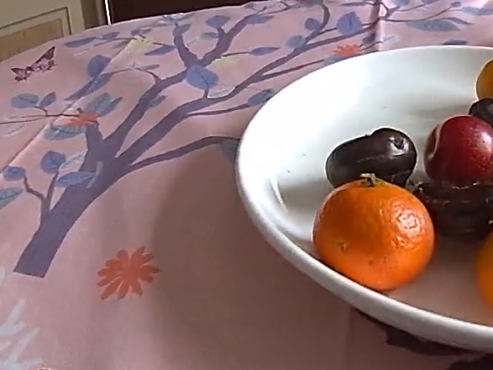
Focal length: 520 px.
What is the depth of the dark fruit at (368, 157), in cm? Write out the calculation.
Real span ≈ 4.1 cm
Opposite edges: (327, 158), (416, 156)
Span in the image = √((416 - 327)² + (158 - 156)²) = 89 px
Distance = focal length · real span / span in the image = 520 · 4.1 / 89 = 24.0 cm
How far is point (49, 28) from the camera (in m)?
1.049
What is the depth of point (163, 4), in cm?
108.7
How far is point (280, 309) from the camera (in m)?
0.214
